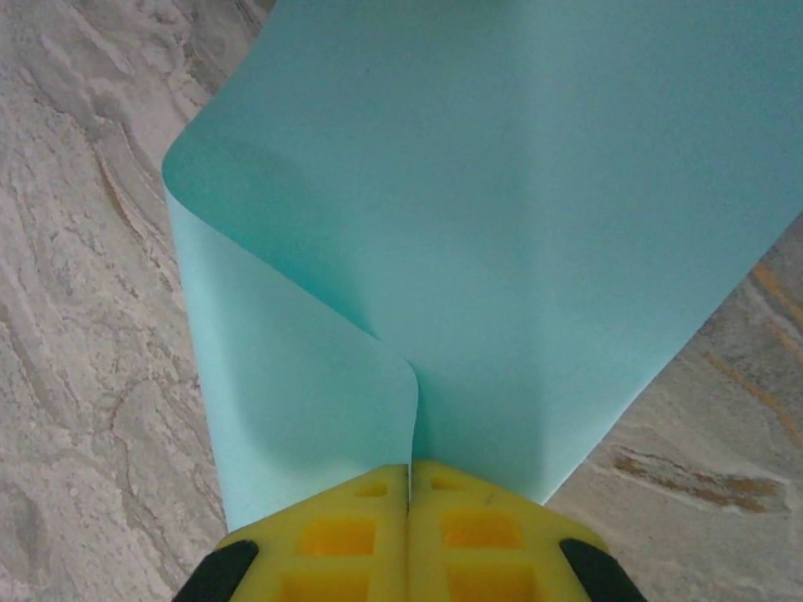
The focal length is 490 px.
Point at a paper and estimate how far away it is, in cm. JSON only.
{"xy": [478, 210], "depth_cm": 9.0}
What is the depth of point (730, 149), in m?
0.074
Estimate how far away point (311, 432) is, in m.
0.105
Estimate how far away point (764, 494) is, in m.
0.075
